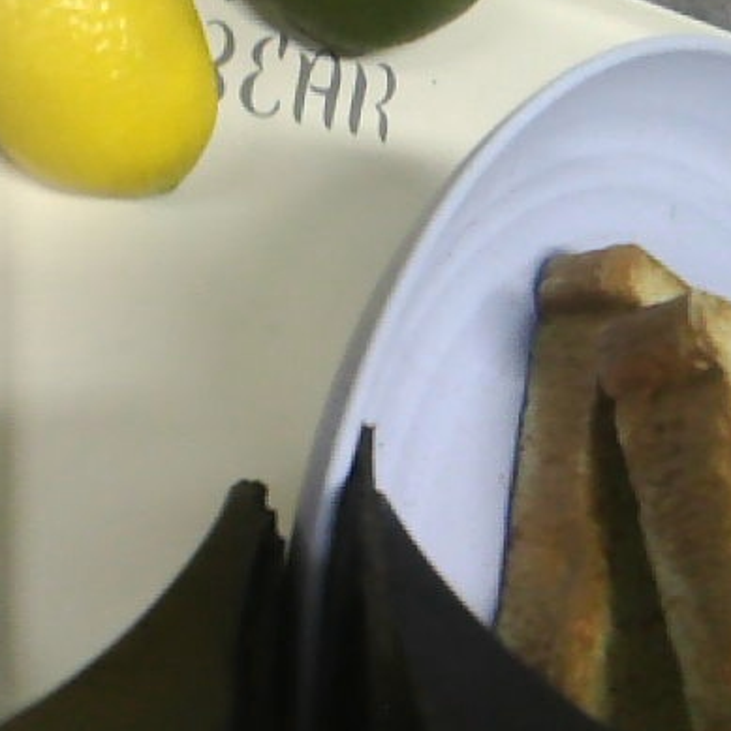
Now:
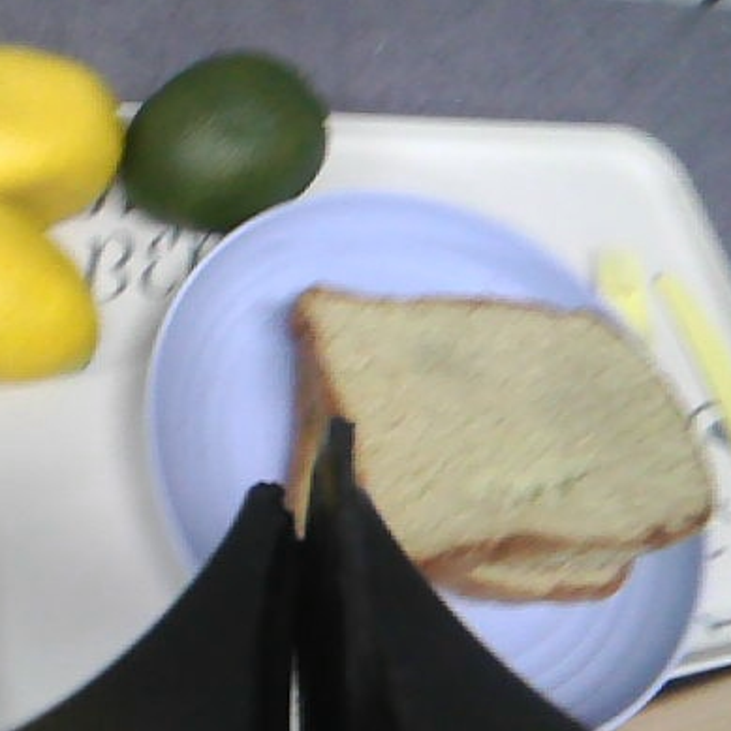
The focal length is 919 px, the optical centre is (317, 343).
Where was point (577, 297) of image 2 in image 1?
hidden
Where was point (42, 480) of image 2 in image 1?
[105, 321]
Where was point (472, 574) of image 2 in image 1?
hidden
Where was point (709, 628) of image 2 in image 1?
out of view
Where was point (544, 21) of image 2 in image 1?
out of view
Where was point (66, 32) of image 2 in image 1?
out of view
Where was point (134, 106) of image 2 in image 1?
out of view
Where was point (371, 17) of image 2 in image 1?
out of view
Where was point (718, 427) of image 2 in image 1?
out of view
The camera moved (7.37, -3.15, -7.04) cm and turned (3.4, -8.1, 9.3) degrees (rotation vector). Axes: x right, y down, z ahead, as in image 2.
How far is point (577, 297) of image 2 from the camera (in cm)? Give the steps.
In image 1: hidden, so can't triangulate
Estimated depth ≈ 40.2 cm
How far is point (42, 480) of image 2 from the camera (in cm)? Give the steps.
In image 1: (105, 321)
Lens distortion: small
Without the rotation = (105, 321) rotated by (-3.4, 8.1, -9.3) degrees = (241, 399)
Parallax in x = 241 - 42 = 199 px
Pixels from centre = 241 - 317 = -76 px
Depth = (focal length * move right - pixels from centre * move ahead) / parallax = (919 * 7.37 - (-76) * (-7.04)) / 199 = (6773.03 - 535.04) / 199 = 6237.99 / 199 = 31.3 cm
